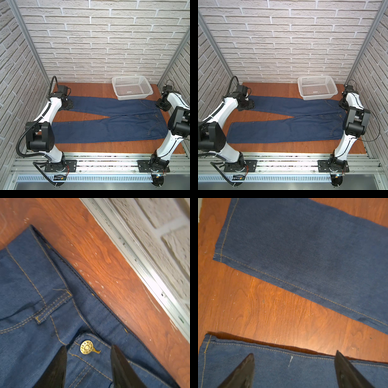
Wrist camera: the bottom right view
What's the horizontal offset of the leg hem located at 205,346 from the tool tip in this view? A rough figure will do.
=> Maybe 18 cm left.
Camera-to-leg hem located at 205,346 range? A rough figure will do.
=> 22 cm or so.
